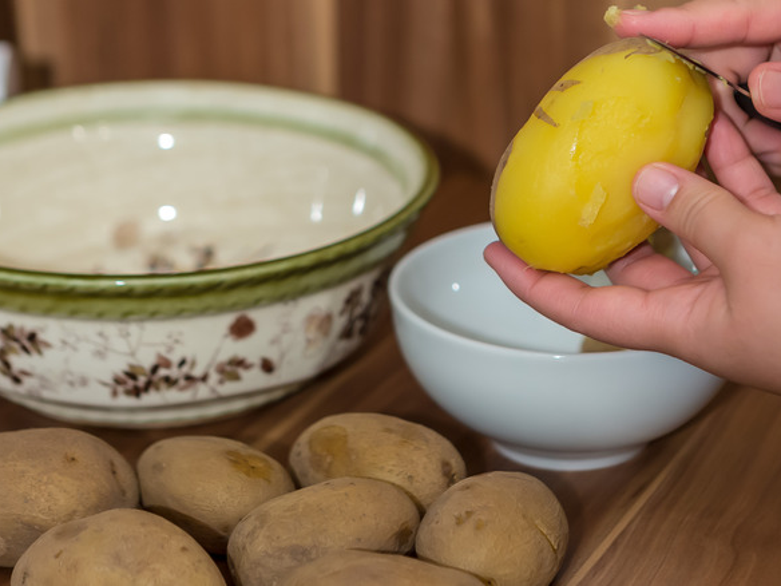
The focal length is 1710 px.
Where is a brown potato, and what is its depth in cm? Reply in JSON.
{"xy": [19, 487], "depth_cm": 61.7}
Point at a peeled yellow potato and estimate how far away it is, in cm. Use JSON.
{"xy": [598, 157], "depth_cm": 61.2}
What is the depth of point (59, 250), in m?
0.843
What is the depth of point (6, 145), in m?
0.843
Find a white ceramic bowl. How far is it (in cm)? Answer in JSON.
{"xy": [530, 365], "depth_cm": 65.2}
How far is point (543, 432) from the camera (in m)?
0.670
